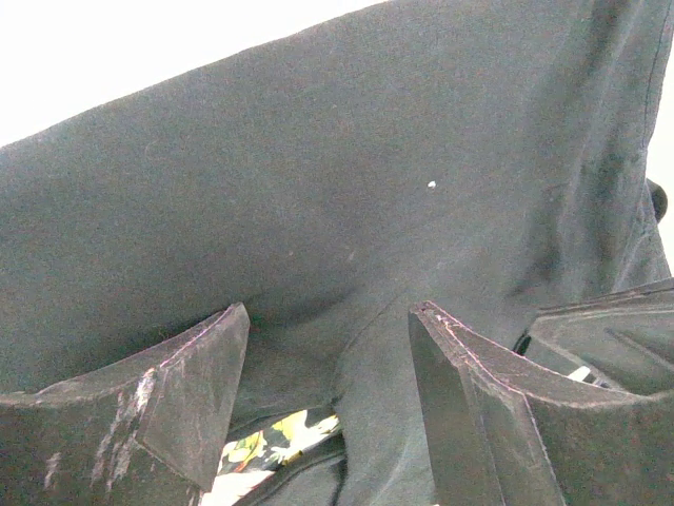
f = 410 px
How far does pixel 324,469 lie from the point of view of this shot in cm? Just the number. 19.5
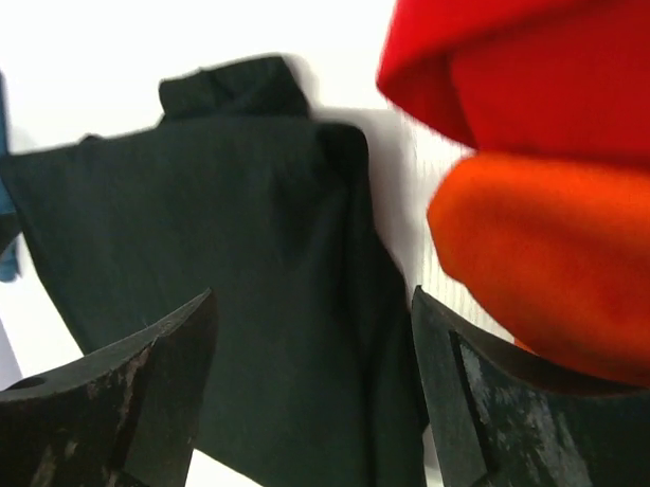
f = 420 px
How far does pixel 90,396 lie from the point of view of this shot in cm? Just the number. 7.1
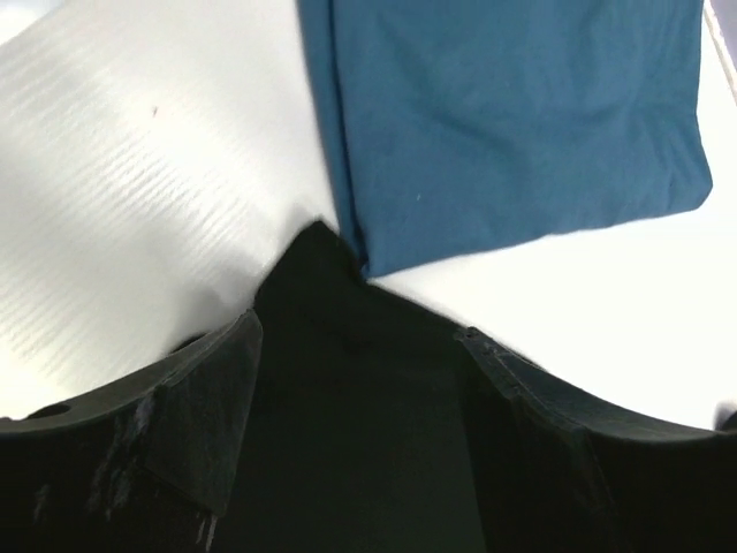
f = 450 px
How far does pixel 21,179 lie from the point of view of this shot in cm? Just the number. 17.3
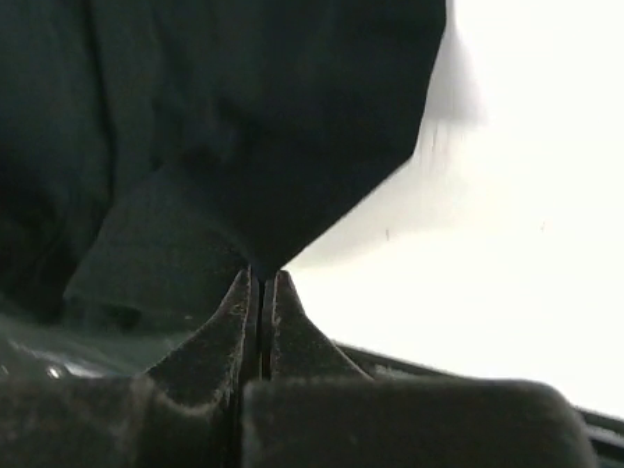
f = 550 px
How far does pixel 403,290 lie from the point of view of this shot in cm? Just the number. 25.2
